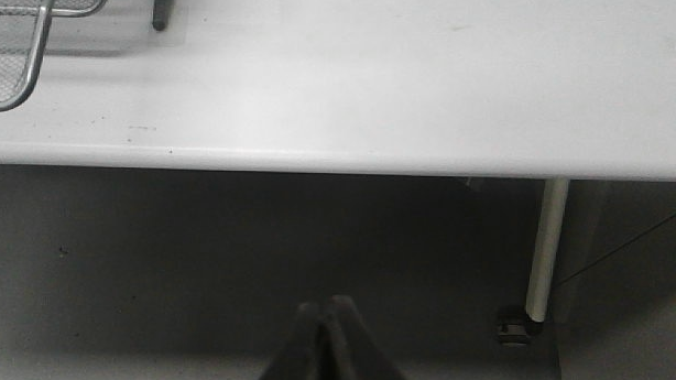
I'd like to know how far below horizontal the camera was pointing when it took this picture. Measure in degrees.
66
